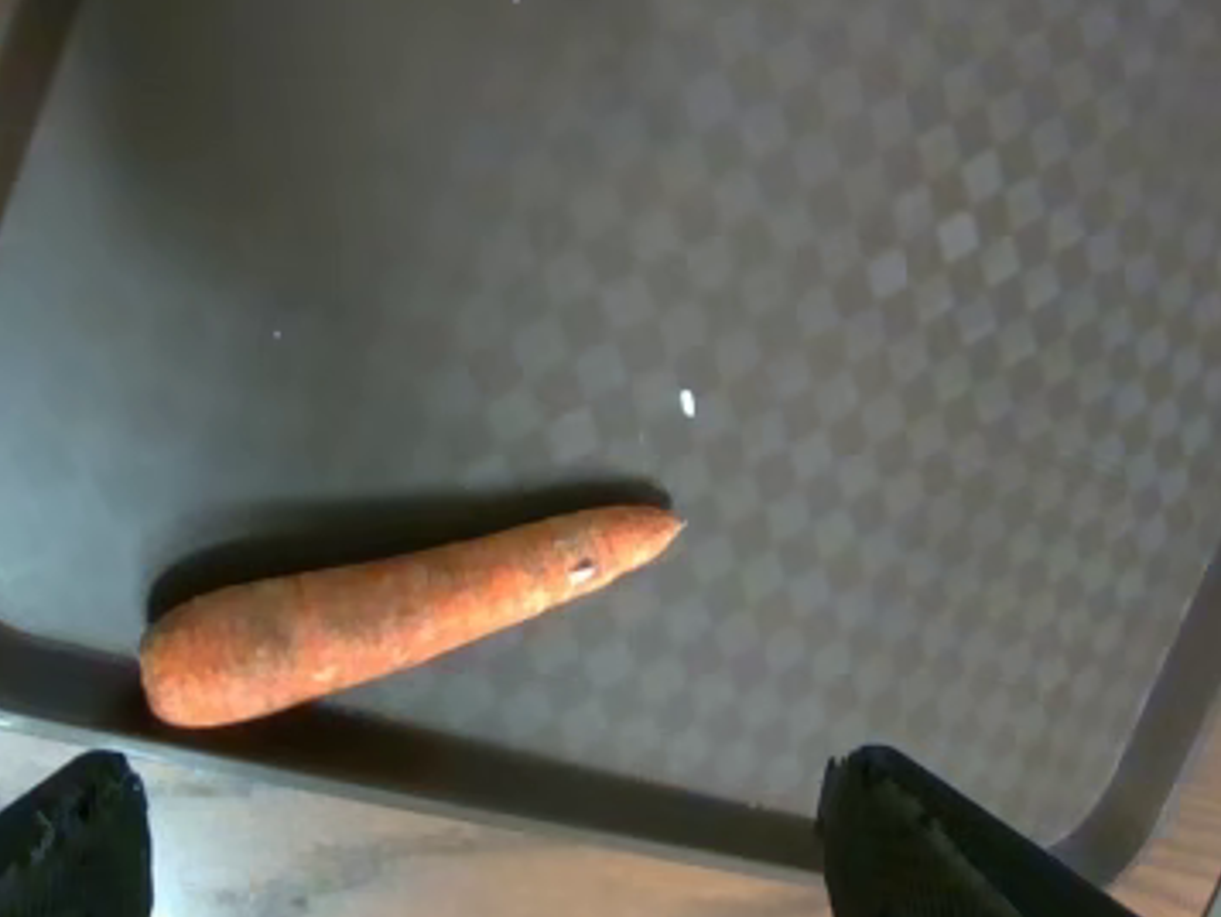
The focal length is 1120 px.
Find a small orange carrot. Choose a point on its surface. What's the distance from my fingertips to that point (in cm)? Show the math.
Where the fingertips would meet: at (466, 808), depth ≈ 9.5 cm
Small orange carrot: at (275, 641), depth ≈ 23.0 cm
Forward = object depth - fingertip depth = 23.0 - 9.5 = 13.5 cm
Right of the fingertips ≈ -4.1 cm
Down from the fingertips ≈ 1.3 cm
Straight-line distance = √(forward² + right² + down²) = √(13.5² + (-4.1)² + 1.3²) = 14.2 cm
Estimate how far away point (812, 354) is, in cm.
29.5
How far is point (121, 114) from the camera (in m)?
0.223
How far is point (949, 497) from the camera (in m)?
0.324
